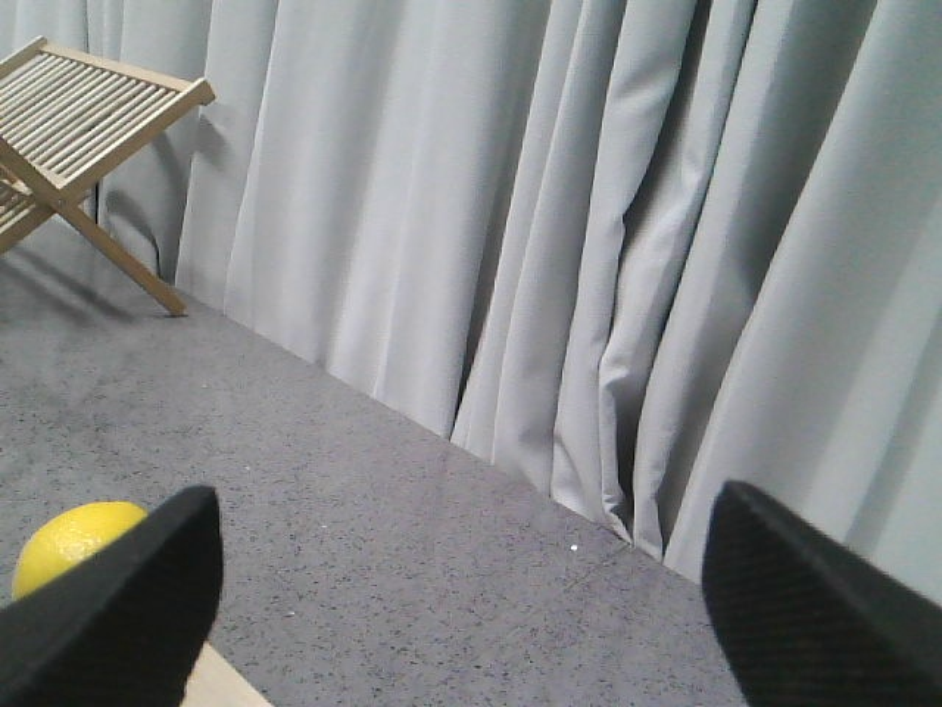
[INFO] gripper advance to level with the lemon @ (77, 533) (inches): 7.6
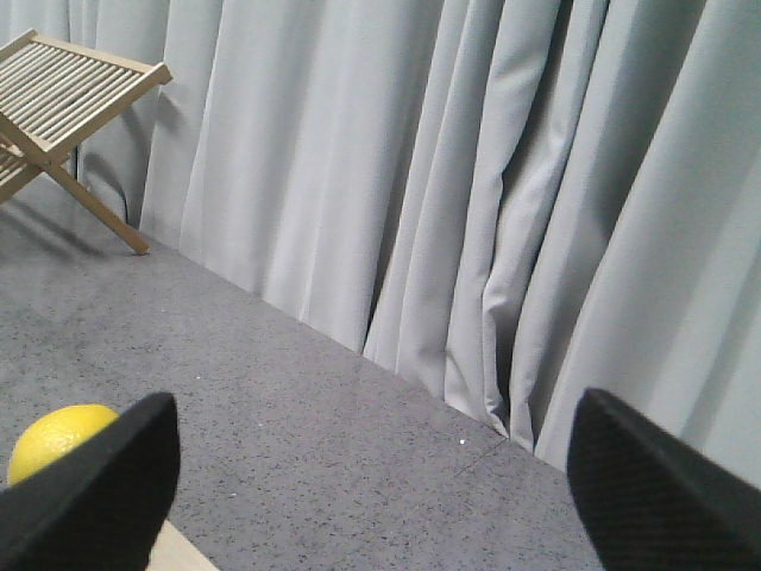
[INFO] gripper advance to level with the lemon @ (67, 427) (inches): 7.7
